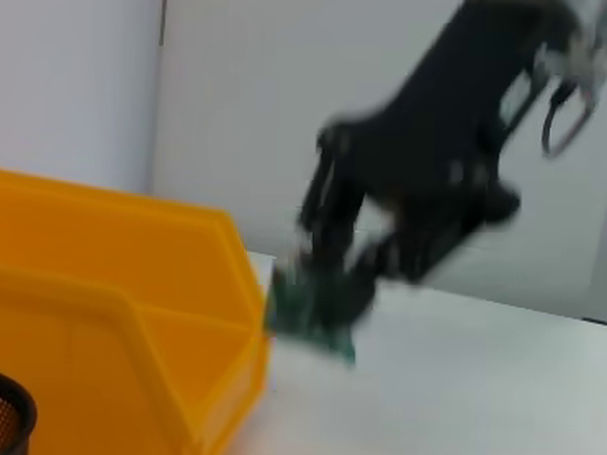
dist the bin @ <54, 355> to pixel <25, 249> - 138 mm
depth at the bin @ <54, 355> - 431 mm
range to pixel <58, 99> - 712 mm
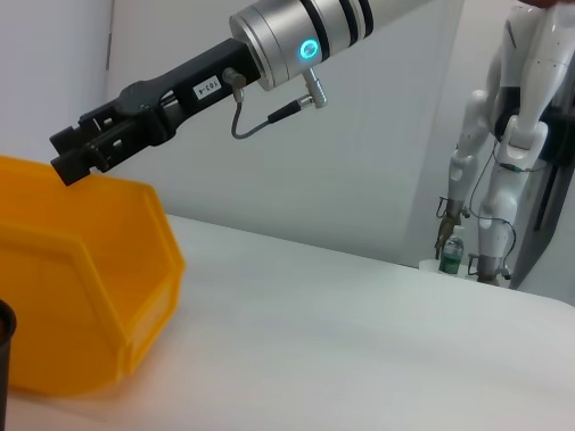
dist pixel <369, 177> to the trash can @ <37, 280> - 481 mm
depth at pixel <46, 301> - 418 mm
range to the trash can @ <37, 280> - 414 mm
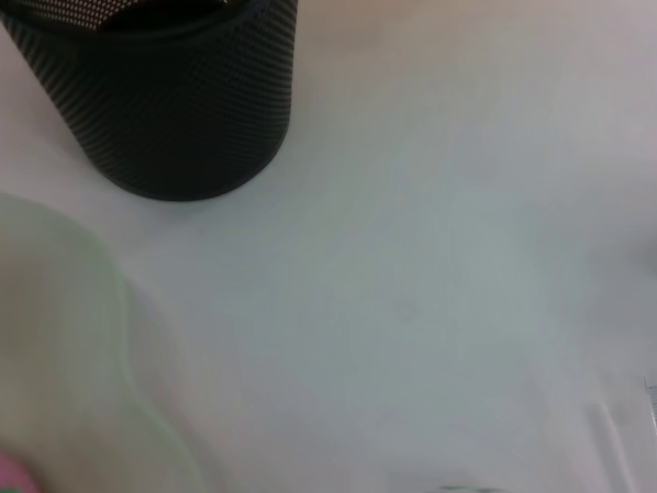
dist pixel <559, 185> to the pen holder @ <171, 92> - 151 mm
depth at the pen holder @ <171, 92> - 166 mm
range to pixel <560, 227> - 246 mm
